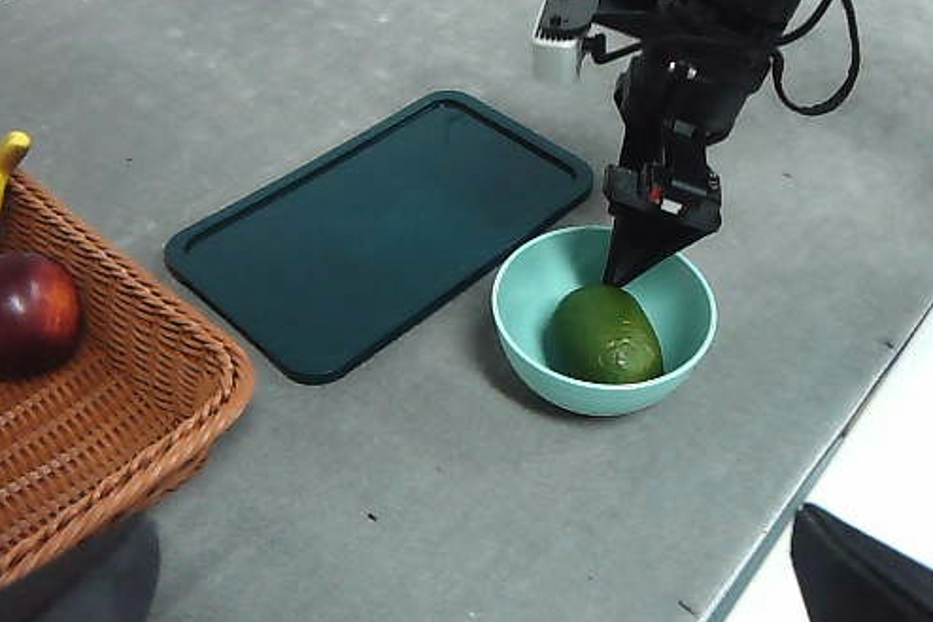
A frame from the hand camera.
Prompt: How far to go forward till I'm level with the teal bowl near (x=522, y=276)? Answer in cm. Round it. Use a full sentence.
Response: Looking down the gripper's axis, the fingertips are behind the teal bowl near (x=522, y=276) by 36 cm.

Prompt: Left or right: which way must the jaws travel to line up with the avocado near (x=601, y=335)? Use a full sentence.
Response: Aligning the TCP with the avocado near (x=601, y=335) requires a shift to the right.

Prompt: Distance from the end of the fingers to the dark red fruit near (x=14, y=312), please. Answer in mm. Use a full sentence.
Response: The straight-line distance between the gripper tips and the dark red fruit near (x=14, y=312) is 400 mm.

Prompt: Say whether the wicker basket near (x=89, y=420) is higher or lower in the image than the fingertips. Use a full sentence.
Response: The wicker basket near (x=89, y=420) is higher in the image.

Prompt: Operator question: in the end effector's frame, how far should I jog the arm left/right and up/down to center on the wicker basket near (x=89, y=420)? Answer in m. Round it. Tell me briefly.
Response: Move the gripper 0.21 m left and 0.14 m down.

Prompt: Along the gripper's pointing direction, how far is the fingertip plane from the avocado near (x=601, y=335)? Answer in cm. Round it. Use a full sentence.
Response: Only counting the approach direction, the avocado near (x=601, y=335) is forward of the fingertip plane by 32 cm.

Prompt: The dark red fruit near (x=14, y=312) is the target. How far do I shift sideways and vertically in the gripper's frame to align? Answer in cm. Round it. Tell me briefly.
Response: Move the gripper 24 cm left and 8 cm down.

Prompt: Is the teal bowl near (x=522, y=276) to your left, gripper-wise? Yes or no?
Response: No

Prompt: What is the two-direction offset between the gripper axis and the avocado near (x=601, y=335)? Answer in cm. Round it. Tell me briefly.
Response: The gripper should go 6 cm right and 9 cm down.

